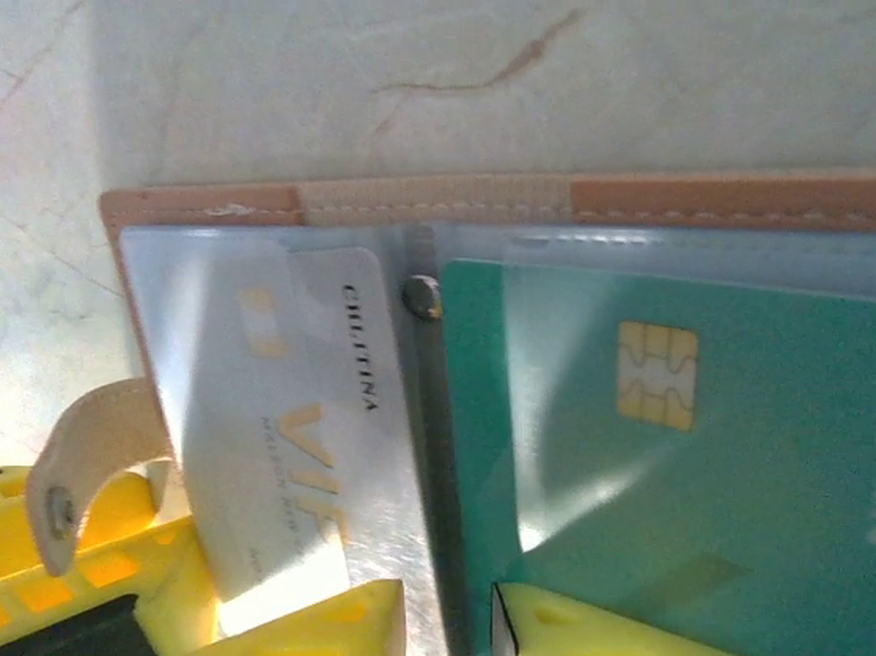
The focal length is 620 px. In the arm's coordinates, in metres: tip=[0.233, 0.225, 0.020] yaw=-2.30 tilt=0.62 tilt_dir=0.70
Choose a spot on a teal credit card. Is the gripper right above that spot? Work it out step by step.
Teal credit card: at (699, 425)
Spot straight below the gripper: (466, 597)
Error right in the picture ≈ 0.030 m
Error up in the picture ≈ 0.038 m
Picture right, in the arm's axes = (cos(yaw), sin(yaw)) = (cos(-2.30), sin(-2.30)) = (-0.666, -0.746)
Picture up, in the arm's axes = (-sin(yaw), cos(yaw)) = (0.746, -0.666)
Move = error right × picture right + error up × picture up = 0.030 × (-0.666, -0.746) + 0.038 × (0.746, -0.666) = (0.008, -0.048) m
Target = tip + move = (0.233, 0.225) + (0.008, -0.048) = (0.241, 0.177) m
Length of the move = √(0.008² + (-0.048)²) = 0.049 m
Lined up (within 0.02 m)? 0.049 ≥ 0.02, so no
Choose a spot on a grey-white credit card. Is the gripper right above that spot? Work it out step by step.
Grey-white credit card: at (283, 425)
Spot straight below the gripper: (466, 597)
Error right in the picture ≈ -0.033 m
Error up in the picture ≈ 0.022 m
Picture right, in the arm's axes = (cos(yaw), sin(yaw)) = (cos(-2.30), sin(-2.30)) = (-0.666, -0.746)
Picture up, in the arm's axes = (-sin(yaw), cos(yaw)) = (0.746, -0.666)
Move = error right × picture right + error up × picture up = -0.033 × (-0.666, -0.746) + 0.022 × (0.746, -0.666) = (0.038, 0.010) m
Target = tip + move = (0.233, 0.225) + (0.038, 0.010) = (0.271, 0.235) m
Length of the move = √(0.038² + 0.010²) = 0.039 m
Lined up (within 0.02 m)? 0.039 ≥ 0.02, so no
